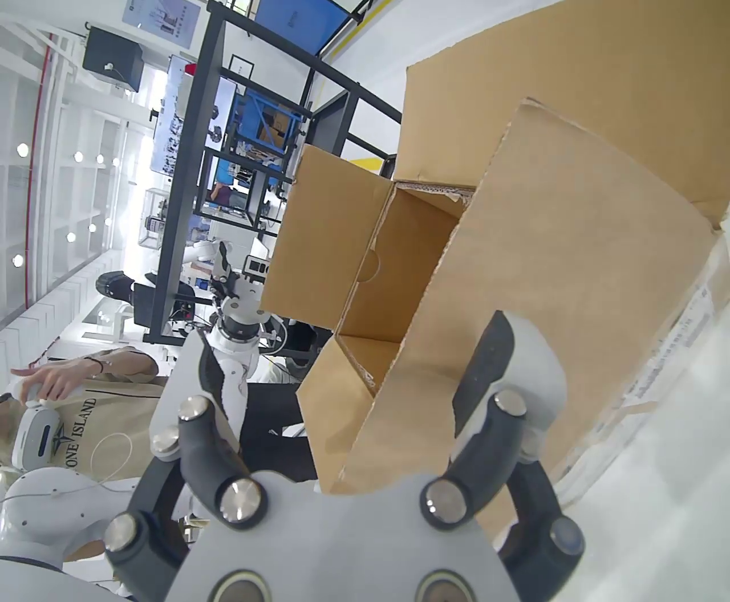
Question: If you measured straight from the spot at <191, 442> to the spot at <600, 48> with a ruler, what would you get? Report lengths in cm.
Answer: 28.0 centimeters

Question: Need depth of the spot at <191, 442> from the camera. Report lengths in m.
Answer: 0.069 meters

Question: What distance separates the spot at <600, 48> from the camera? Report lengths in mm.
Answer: 147 millimeters

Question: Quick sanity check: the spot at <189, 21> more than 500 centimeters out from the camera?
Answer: nope

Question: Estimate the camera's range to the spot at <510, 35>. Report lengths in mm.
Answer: 199 millimeters

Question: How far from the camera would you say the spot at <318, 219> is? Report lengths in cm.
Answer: 35.9 centimeters

